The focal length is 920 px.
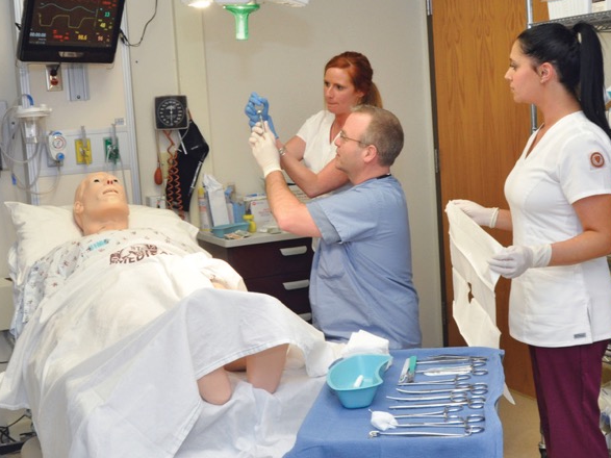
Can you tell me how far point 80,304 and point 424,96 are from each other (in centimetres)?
231

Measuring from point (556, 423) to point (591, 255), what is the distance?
0.48m

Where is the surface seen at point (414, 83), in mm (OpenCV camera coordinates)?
(529, -703, 4425)

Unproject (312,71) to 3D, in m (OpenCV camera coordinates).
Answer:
(0.03, -0.73, 4.22)

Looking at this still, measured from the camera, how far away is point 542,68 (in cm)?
234

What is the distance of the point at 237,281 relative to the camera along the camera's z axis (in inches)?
106

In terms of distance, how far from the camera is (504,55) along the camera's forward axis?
3829 mm

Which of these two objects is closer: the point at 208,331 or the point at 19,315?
the point at 208,331

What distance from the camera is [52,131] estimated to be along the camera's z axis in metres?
3.66

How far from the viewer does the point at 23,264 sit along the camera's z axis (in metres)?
3.15

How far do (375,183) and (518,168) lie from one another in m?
0.42

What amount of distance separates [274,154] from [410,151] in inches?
69.1

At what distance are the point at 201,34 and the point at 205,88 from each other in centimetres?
23

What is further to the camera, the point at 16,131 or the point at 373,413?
the point at 16,131

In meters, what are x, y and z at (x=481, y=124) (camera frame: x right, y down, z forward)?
(0.78, -0.46, 4.02)

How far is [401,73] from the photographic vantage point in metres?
4.39

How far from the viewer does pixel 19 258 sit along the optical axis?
10.5ft

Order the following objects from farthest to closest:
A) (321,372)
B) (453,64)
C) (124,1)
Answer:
(453,64), (124,1), (321,372)

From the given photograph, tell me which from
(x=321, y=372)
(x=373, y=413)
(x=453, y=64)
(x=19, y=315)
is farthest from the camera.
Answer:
(x=453, y=64)

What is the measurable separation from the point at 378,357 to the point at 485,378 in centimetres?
23

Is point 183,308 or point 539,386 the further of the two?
point 539,386

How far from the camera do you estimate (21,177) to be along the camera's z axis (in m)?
3.73

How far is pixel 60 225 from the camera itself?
3342 mm
